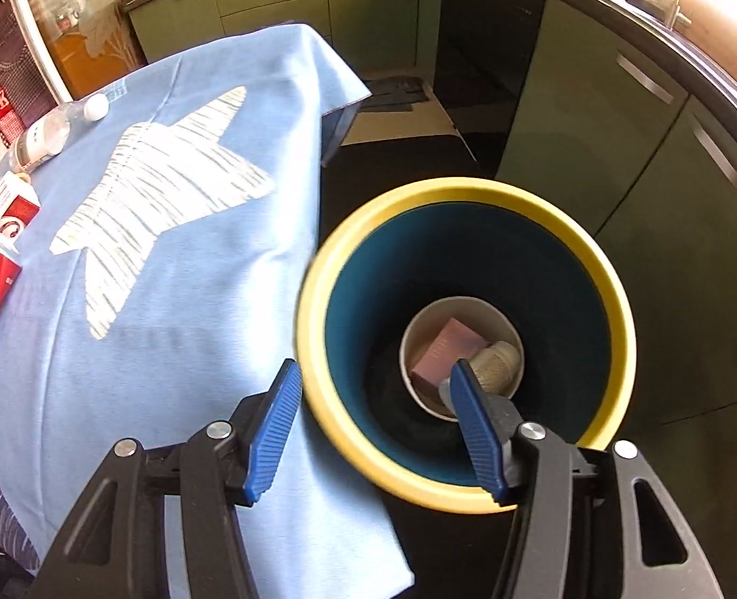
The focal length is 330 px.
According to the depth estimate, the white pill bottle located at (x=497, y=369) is 29.0 centimetres from the camera.
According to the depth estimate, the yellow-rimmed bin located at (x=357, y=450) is 16.2 centimetres from the camera.
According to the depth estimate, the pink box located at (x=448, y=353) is 34.0 centimetres from the camera.
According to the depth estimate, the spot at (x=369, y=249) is 24.2 centimetres from the camera.
